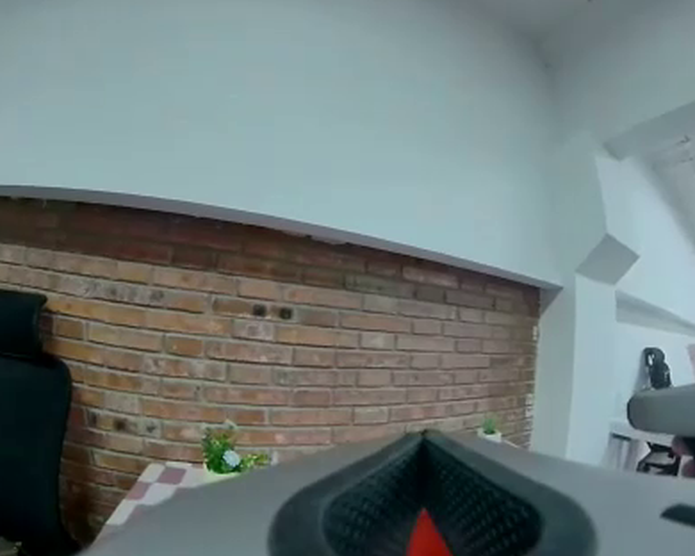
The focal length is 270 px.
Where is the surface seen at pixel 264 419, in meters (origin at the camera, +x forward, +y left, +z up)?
(0.707, 0.247, -0.387)

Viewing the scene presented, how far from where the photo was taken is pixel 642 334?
1296mm

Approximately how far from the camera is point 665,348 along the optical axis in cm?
142.1

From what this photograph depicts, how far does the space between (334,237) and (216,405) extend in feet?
1.84

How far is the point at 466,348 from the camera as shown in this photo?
89.2 cm

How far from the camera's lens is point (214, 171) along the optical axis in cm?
64.6

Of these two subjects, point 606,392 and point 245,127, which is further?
point 606,392

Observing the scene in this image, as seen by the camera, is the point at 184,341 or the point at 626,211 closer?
the point at 184,341

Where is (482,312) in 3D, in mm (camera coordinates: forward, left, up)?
(931, -509, -130)

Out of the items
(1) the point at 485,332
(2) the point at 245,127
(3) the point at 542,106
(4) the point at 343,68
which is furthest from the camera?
(3) the point at 542,106

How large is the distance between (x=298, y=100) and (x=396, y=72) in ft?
1.26

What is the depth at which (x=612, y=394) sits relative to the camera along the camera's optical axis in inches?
31.92

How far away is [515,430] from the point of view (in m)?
0.89

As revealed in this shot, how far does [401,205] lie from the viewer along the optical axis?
754 mm

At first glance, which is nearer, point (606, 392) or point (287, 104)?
point (287, 104)

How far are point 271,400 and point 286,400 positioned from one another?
39 millimetres

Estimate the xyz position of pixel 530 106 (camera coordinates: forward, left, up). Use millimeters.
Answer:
(1023, -844, 895)

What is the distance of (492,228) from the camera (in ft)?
2.73

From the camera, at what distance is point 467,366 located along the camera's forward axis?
0.88 m

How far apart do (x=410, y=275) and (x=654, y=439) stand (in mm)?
1415

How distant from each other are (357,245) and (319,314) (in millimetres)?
244

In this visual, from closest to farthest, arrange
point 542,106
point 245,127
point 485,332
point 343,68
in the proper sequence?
point 245,127 → point 343,68 → point 485,332 → point 542,106

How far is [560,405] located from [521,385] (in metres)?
0.19
